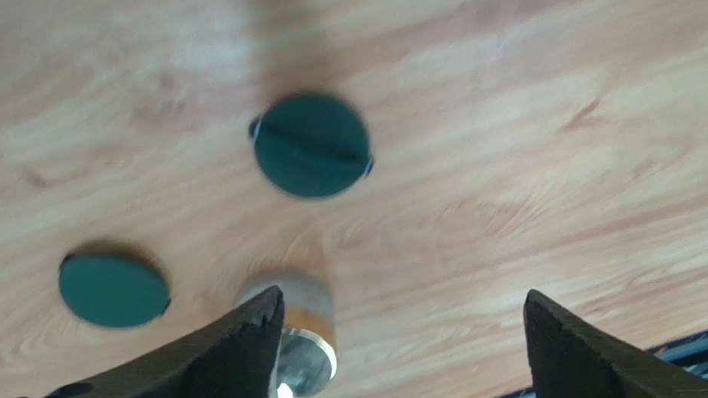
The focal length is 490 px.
> How much jaw opening does the dark green round disc seen at (113, 288) require (metres)?
0.052m.
